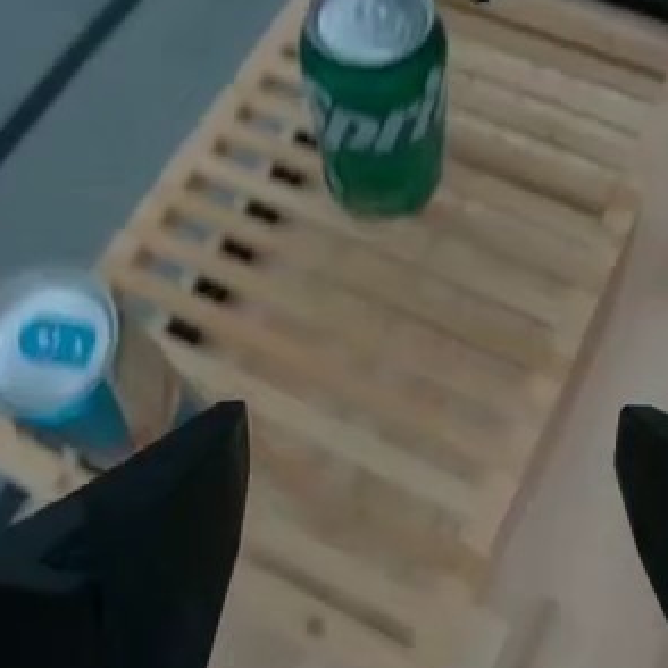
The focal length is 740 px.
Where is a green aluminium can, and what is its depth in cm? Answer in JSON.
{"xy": [371, 46], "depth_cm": 30.0}
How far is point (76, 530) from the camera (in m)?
0.07
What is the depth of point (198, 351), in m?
0.38
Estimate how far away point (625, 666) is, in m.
0.47
